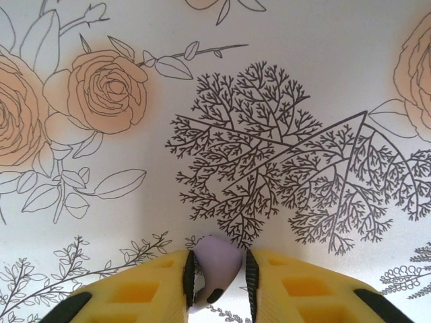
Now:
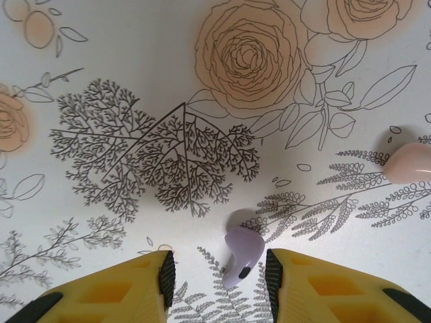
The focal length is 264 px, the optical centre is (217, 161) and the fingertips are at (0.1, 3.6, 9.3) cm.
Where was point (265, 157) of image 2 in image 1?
out of view
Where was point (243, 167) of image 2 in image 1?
[413, 202]
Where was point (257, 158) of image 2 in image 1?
out of view
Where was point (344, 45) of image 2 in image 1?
out of view
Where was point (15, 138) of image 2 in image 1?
[122, 119]
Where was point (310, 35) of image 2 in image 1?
out of view
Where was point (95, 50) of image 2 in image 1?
[273, 24]
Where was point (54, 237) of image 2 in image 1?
[132, 253]
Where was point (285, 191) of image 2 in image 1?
out of view
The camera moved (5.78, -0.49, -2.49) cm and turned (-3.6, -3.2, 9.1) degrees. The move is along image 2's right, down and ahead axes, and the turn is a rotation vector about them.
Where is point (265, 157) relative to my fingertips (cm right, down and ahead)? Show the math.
In image 1: out of view, so can't triangulate
Depth: about 10.3 cm
Right of the camera = (x - centre x) * depth / focal length = (265 - 217) * 10.3 / 264 = 1.9 cm
Down from the camera = (y - centre y) * depth / focal length = (157 - 161) * 10.3 / 264 = -0.2 cm
From the fingertips = (right, down, depth) - fingertips = (1.9, -0.2, 10.3) - (0.1, 3.6, 9.3) = (1.8, -3.8, 1.0) cm
Between the fingers? no
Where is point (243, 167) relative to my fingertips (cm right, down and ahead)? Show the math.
In image 1: (413, 202)
Lens distortion: small
With the camera's turn undone = (413, 202) rotated by (3.6, 3.2, -9.1) degrees = (439, 153)
Shift in x = 439 - 243 = 196 px
Pixels from centre = 439 - 217 = 222 px
Depth = (focal length * move right - pixels from centre * move ahead) / shift = (264 * 5.78 - 222 * (-2.49)) / 196 = (1525.92 - (-552.78)) / 196 = 2078.7 / 196 = 10.6 cm
Right of the camera = (x - centre x) * depth / focal length = (243 - 217) * 10.6 / 264 = 1.0 cm
Down from the camera = (y - centre y) * depth / focal length = (167 - 161) * 10.6 / 264 = 0.2 cm
From the fingertips = (right, down, depth) - fingertips = (1.0, 0.2, 10.6) - (0.1, 3.6, 9.3) = (0.9, -3.4, 1.3) cm
Between the fingers? no
